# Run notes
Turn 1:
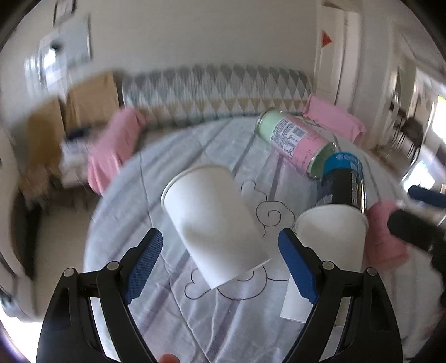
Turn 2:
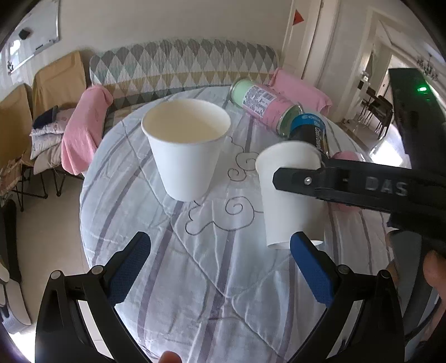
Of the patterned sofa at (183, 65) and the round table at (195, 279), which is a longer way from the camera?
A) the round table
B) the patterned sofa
B)
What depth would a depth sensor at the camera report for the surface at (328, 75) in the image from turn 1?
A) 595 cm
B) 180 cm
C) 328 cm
B)
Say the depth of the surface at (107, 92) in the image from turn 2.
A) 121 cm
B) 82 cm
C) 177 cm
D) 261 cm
B)
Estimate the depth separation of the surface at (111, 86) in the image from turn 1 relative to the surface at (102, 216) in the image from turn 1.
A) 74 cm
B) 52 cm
A)
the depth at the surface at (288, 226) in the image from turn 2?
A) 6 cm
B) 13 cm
B)
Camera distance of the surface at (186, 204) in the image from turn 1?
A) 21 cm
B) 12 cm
B)
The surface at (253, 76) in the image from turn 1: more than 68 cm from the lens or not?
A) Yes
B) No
A)
